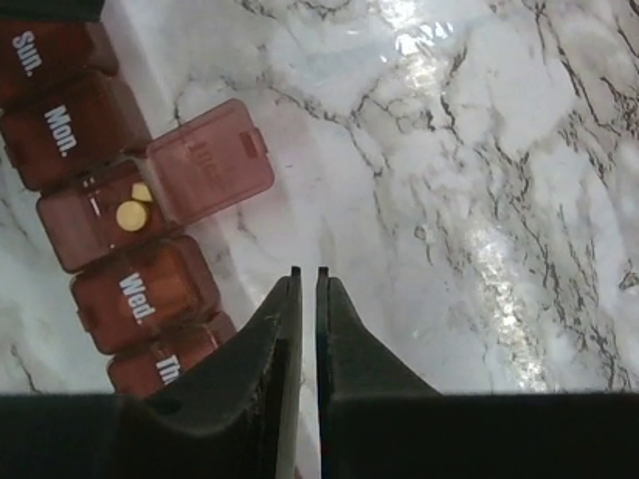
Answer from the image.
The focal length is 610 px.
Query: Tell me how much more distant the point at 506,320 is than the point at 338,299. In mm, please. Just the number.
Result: 77
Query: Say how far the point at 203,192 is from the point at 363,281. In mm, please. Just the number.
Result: 62
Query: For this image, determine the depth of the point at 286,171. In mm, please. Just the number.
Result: 206
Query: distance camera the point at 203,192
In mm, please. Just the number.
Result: 183
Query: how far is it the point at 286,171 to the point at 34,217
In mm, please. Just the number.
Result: 93
